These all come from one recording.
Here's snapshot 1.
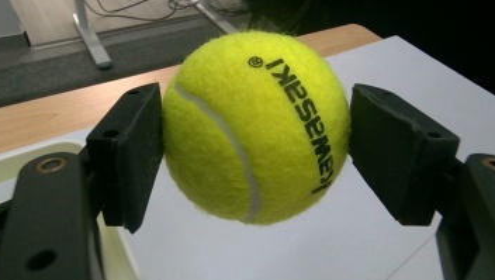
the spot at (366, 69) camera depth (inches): 21.3
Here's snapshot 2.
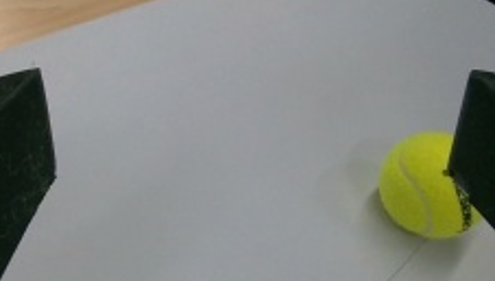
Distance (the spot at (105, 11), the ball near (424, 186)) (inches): 12.7
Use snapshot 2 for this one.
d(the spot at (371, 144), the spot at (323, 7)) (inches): 7.3
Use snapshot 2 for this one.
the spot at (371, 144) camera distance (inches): 14.3
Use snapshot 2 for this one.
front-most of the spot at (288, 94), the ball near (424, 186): ball near (424, 186)
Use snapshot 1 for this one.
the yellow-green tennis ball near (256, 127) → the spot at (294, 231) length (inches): 9.8
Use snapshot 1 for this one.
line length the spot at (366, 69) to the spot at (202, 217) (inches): 15.9
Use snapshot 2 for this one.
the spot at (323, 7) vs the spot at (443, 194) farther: spot at (323, 7)
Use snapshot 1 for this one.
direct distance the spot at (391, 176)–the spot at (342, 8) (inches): 65.5
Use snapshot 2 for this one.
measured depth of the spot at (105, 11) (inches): 17.3
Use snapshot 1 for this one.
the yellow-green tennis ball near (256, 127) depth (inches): 3.1
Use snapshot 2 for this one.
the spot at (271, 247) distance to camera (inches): 11.2
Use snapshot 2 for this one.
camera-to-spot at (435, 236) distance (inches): 11.5
